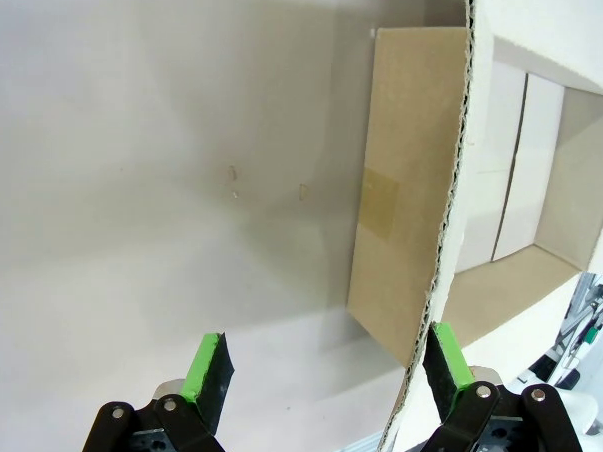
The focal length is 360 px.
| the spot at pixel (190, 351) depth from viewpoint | 11.0 inches |
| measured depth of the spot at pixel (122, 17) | 6.6 inches |
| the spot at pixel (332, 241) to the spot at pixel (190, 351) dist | 5.9 inches |
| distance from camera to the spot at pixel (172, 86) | 7.8 inches |
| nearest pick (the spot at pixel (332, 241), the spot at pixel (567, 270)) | the spot at pixel (332, 241) |
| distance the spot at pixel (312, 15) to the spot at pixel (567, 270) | 18.0 inches |
